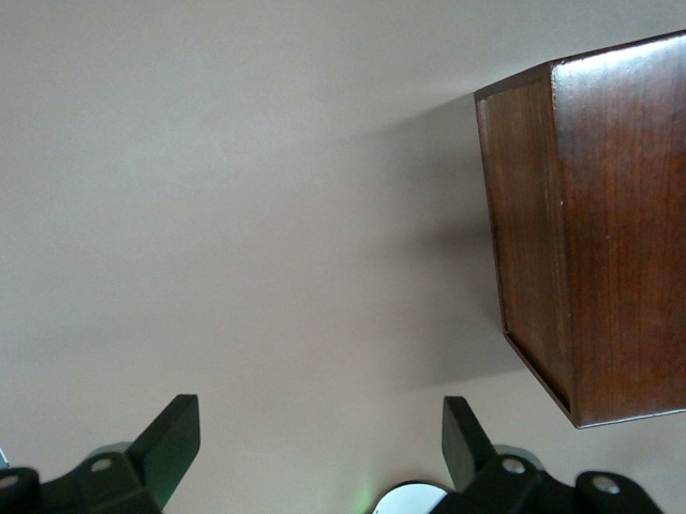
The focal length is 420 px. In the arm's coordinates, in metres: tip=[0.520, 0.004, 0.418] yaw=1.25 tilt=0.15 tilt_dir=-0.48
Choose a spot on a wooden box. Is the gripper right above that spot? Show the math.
Wooden box: pixel (582, 133)
Going straight down, the gripper lands at: (346, 233)
Error right in the image ~ 0.200 m
Error up in the image ~ 0.118 m
Image right, in the arm's axes = (cos(yaw), sin(yaw)) = (cos(1.25), sin(1.25)) = (0.315, 0.949)
Image up, in the arm's axes = (-sin(yaw), cos(yaw)) = (-0.949, 0.315)
Move = error right * image right + error up * image up = 0.200 * (0.315, 0.949) + 0.118 * (-0.949, 0.315) = (-0.049, 0.227) m
Goal = tip + move = (0.520, 0.004) + (-0.049, 0.227) = (0.471, 0.231) m
Distance to move = sqrt((-0.049)**2 + 0.227**2) = 0.232 m
Lined up (within 0.02 m)? 0.232 >= 0.02, so no
